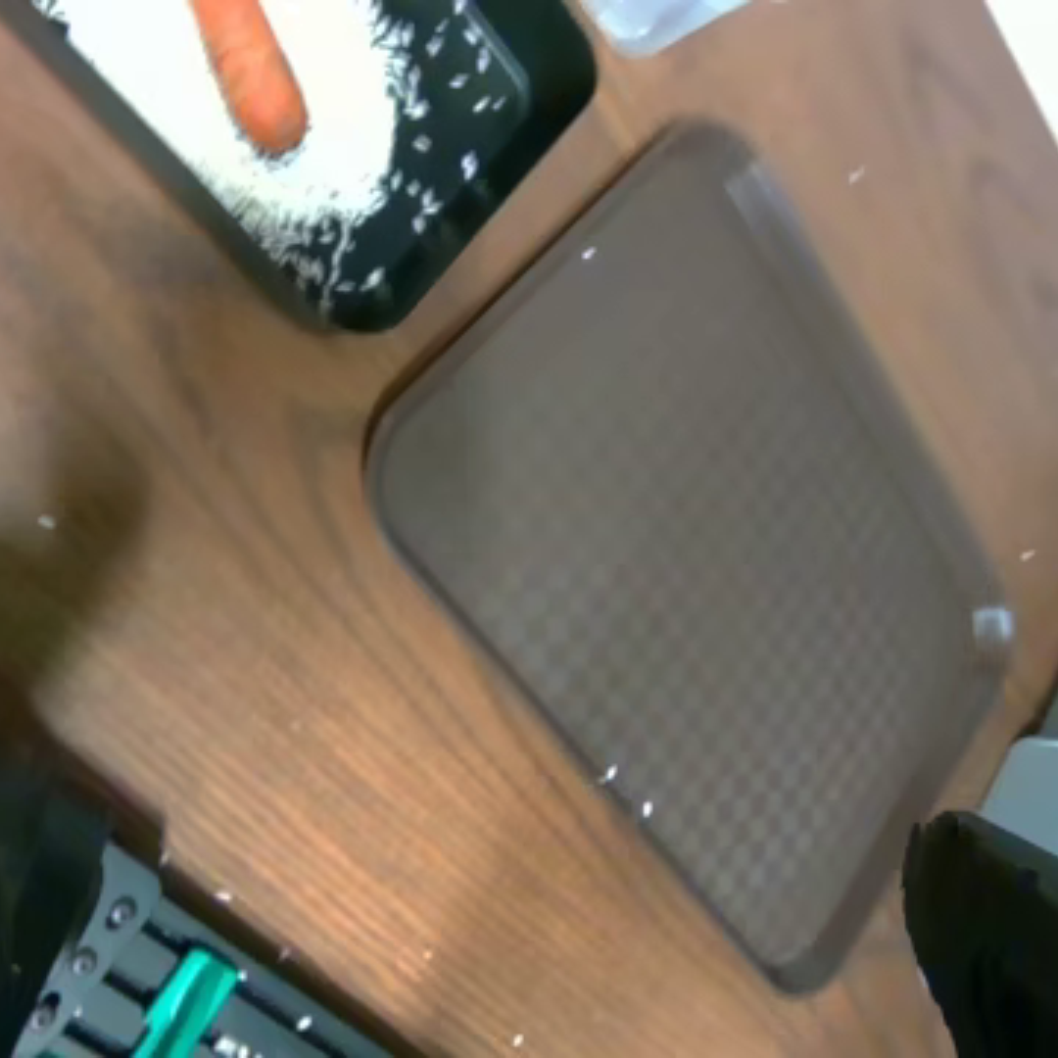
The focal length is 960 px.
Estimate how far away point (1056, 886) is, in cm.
7.4
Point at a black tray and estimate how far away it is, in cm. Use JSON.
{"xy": [542, 72], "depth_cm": 43.4}
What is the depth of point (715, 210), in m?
0.503
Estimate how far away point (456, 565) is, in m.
0.423
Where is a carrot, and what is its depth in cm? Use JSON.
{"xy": [260, 89], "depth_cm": 35.0}
